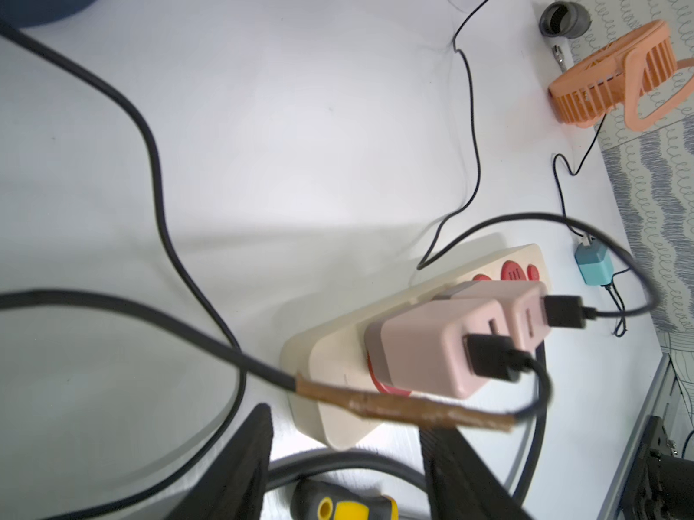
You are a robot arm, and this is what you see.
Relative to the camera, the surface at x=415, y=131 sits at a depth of 22.9 cm.
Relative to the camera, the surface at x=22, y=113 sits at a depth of 10.2 cm.
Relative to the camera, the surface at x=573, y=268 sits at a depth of 36.4 cm.
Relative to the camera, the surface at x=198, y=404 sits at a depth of 11.9 cm.
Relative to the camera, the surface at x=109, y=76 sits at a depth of 11.8 cm.
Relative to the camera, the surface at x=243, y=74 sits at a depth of 15.3 cm.
